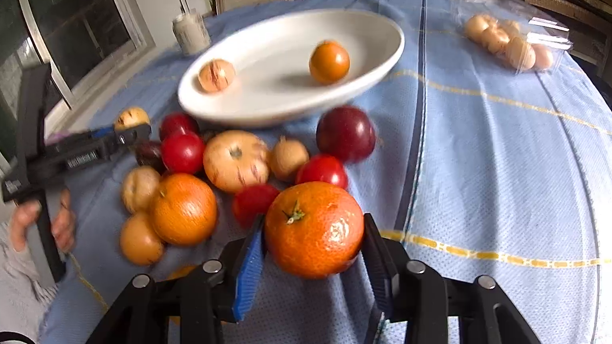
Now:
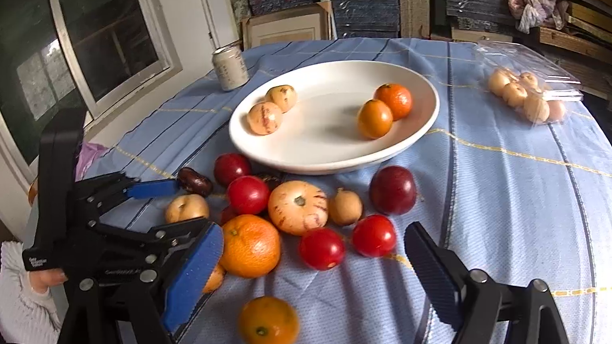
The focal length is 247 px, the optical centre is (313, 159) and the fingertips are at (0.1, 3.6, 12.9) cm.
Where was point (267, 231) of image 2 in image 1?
[197, 190]
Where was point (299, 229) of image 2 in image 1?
[234, 184]
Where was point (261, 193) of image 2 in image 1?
[195, 148]
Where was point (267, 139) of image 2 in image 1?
[217, 95]
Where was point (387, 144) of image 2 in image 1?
[339, 85]
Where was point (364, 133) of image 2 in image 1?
[317, 77]
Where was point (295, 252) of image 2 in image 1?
[230, 212]
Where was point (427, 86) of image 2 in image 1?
[392, 28]
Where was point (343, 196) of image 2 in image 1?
[286, 144]
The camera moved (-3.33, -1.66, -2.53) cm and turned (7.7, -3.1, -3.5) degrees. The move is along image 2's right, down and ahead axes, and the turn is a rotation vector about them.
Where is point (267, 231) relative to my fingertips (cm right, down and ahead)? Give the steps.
In image 1: (197, 190)
Lens distortion: too large to triangulate
Depth by eye ≈ 16.4 cm
Right of the camera ≈ -3.1 cm
Down from the camera ≈ 5.0 cm
Offset = (right, down, depth) - fingertips = (-3.1, 5.0, 16.4) - (0.1, 3.6, 12.9) = (-3.2, 1.4, 3.5) cm
Between the fingers? no
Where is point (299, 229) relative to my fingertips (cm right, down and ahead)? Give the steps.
In image 1: (234, 184)
Lens distortion: small
Without the rotation = (234, 184) rotated by (-7.7, 3.1, 3.5) degrees = (245, 213)
Disparity in x = 245 - 299 = -54 px
Pixels from centre = 245 - 313 = -68 px
Depth = (focal length × move right - pixels from centre × move ahead) / disparity = (247 × (-3.33) - (-68) × (-2.53)) / (-54) = (-822.51 - 172.04) / (-54) = -994.55 / (-54) = 18.4 cm
Right of the camera ≈ -1.1 cm
Down from the camera ≈ 5.4 cm
Offset = (right, down, depth) - fingertips = (-1.1, 5.4, 18.4) - (0.1, 3.6, 12.9) = (-1.2, 1.8, 5.5) cm
Between the fingers? no
